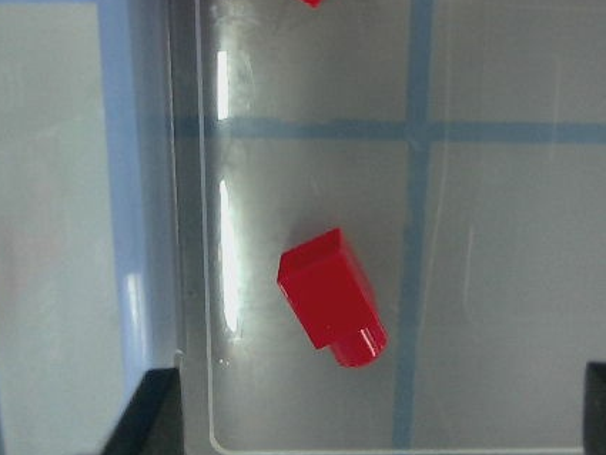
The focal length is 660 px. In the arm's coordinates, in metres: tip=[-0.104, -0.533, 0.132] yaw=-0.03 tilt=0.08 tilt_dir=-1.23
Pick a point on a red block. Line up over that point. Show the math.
Red block: pixel (321, 280)
Going straight down, the gripper lands at: (346, 204)
Error right in the image ≈ -0.013 m
Error up in the image ≈ -0.022 m
Image right, in the arm's axes = (cos(yaw), sin(yaw)) = (cos(-0.03), sin(-0.03)) = (1.000, -0.030)
Image up, in the arm's axes = (-sin(yaw), cos(yaw)) = (0.030, 1.000)
Move = error right × image right + error up × image up = -0.013 × (1.000, -0.030) + (-0.022) × (0.030, 1.000) = (-0.014, -0.022) m
Goal = tip + move = (-0.104, -0.533) + (-0.014, -0.022) = (-0.118, -0.555) m
Distance to move = √((-0.014)² + (-0.022)²) = 0.026 m
Lined up before moving (within 0.02 m)? 0.026 ≥ 0.02, so no
